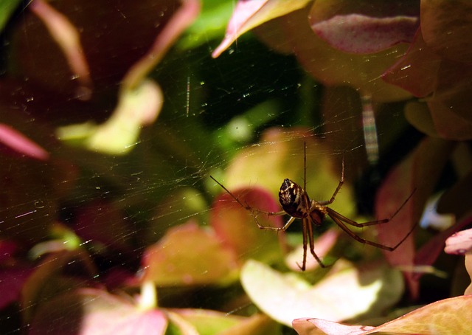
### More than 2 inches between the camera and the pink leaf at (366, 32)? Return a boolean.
True

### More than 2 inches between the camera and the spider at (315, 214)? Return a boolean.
True

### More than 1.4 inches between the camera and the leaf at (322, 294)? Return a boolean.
True

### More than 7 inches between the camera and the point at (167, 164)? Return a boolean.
False

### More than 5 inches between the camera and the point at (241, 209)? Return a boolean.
False

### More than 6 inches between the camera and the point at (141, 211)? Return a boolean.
False

